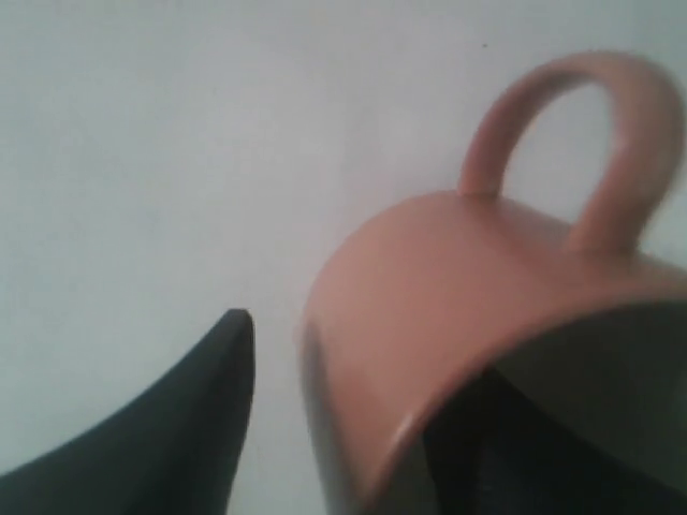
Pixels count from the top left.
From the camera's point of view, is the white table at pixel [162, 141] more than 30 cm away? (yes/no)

no

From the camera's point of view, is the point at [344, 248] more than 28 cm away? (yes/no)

no

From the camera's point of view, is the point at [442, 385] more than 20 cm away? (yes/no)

no

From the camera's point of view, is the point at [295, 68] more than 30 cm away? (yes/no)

no

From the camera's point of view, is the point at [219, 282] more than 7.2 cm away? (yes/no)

yes

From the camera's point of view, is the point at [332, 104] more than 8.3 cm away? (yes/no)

yes

